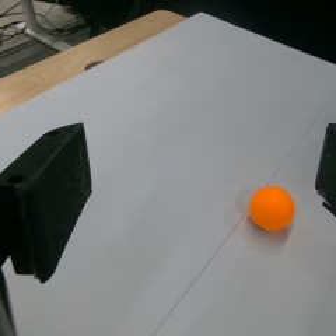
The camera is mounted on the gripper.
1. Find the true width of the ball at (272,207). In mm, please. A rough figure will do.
39 mm.
